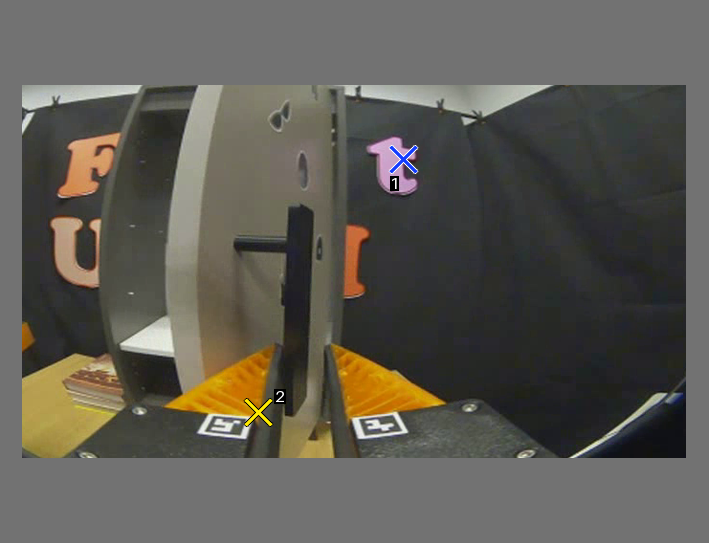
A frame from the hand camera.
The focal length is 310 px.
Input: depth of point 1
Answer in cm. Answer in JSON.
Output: {"result_cm": 107.6}
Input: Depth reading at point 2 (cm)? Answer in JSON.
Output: {"result_cm": 8.8}
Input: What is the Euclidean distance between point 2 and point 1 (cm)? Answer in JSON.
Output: {"result_cm": 114.3}
